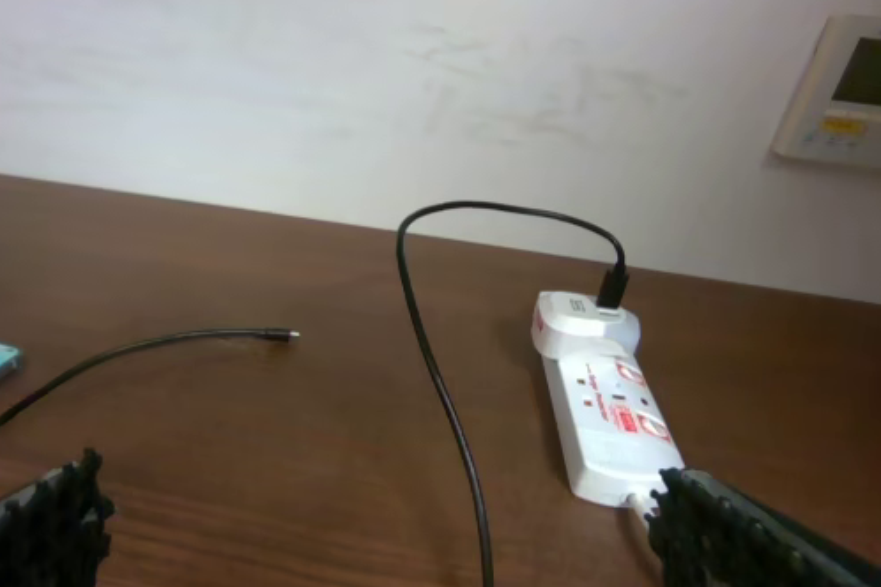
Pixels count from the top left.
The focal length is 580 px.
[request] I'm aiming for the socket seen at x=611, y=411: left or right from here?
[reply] right
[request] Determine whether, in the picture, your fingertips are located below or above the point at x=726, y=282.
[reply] below
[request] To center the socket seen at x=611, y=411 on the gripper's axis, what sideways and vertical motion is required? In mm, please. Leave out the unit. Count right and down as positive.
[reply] [140, 146]
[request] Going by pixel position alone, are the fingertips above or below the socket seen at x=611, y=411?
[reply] below
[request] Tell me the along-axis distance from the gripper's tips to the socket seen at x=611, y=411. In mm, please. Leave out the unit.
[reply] 220
